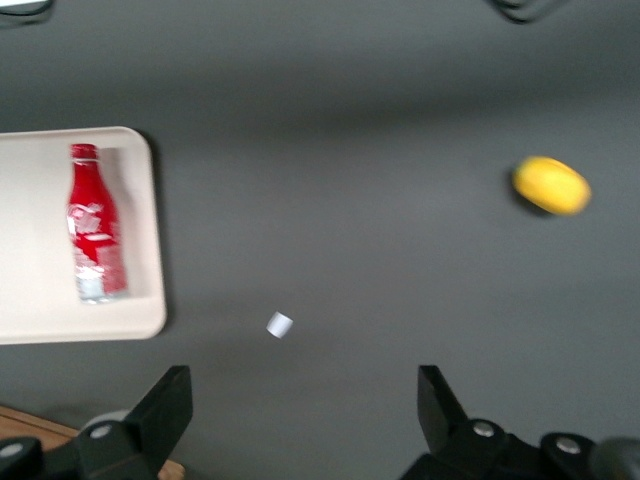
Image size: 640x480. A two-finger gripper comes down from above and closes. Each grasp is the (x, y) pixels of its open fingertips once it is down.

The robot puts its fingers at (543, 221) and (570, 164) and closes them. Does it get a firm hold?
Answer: Yes

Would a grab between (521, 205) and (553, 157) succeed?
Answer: Yes

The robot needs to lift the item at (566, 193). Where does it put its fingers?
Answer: [[526, 210], [561, 160]]

